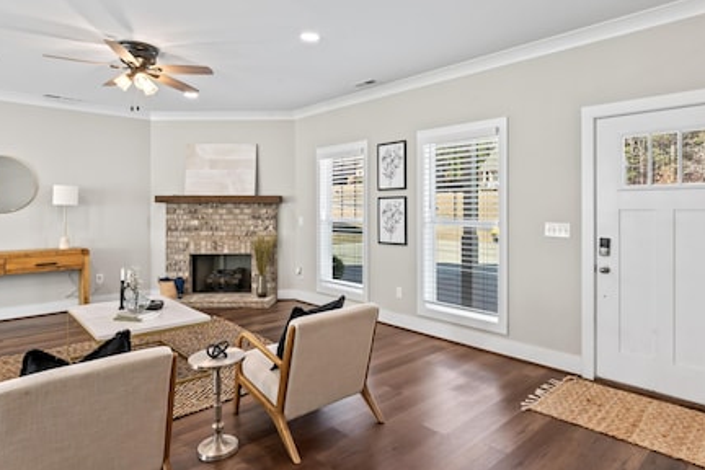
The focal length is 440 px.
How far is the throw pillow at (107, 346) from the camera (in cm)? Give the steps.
Opposite edges: (78, 361), (131, 349)
True size ≈ 25.2 cm
Apparent size = √((131 - 78)² + (361 - 349)²) = 54 px
Depth = focal length · true size / apparent size = 440 · 25.2 / 54 = 205.3 cm
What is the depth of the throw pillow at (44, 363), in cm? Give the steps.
Opposite edges: (19, 374), (70, 362)
True size ≈ 21.9 cm
Apparent size = √((70 - 19)² + (374 - 362)²) = 52 px
Depth = focal length · true size / apparent size = 440 · 21.9 / 52 = 185.3 cm
